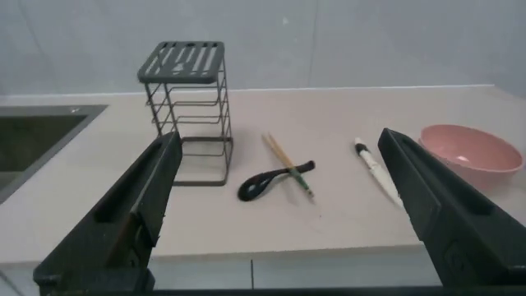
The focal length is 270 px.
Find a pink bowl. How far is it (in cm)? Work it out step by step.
Position in the image: (477, 154)
Edges: (434, 125), (510, 177)
Size in the image = sqrt((510 - 434)^2 + (177 - 125)^2) = 92 px
Actual size ≈ 15.0 cm
Depth = focal length * actual size / size in the image = 270 * 15.0 / 92 = 44.0 cm
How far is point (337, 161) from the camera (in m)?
0.527
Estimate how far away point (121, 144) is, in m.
0.571
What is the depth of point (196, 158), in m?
0.519
